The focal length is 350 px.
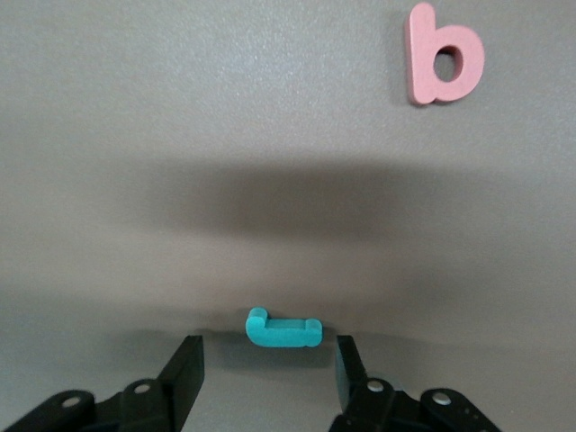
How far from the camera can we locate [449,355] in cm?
15.6

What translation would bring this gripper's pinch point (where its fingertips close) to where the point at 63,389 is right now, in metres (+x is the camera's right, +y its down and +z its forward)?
(-0.100, 0.020, 0.003)

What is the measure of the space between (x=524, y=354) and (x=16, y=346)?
23.3 cm

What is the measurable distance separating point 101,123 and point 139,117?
0.62 inches

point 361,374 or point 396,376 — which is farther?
point 396,376

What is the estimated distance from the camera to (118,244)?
0.15 m

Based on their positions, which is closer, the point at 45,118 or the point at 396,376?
the point at 45,118

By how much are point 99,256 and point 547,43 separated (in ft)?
0.63

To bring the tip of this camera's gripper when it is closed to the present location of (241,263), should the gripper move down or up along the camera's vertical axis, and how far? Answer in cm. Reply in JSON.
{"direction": "up", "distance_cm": 4.4}

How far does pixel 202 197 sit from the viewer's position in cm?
14.1

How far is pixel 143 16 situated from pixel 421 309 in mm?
159

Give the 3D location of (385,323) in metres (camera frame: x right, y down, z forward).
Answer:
(0.042, 0.046, 0.153)

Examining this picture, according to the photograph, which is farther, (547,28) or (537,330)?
(537,330)

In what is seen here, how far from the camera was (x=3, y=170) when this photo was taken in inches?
5.53

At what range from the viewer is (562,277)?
0.14 meters

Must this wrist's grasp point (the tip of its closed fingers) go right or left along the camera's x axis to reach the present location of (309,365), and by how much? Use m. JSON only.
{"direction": "right", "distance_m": 0.019}

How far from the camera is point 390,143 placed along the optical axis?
0.13m

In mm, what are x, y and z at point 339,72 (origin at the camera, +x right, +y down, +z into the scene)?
(18, -54, 127)

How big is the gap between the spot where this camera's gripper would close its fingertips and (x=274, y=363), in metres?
0.006

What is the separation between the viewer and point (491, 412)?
16.4 centimetres

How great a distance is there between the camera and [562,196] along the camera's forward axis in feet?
0.45

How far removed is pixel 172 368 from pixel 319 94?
0.377 feet

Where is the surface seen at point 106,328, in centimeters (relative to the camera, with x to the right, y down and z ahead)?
(-8.4, 4.9, 15.8)

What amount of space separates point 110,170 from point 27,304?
0.250 ft

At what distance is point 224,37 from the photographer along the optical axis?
125 millimetres
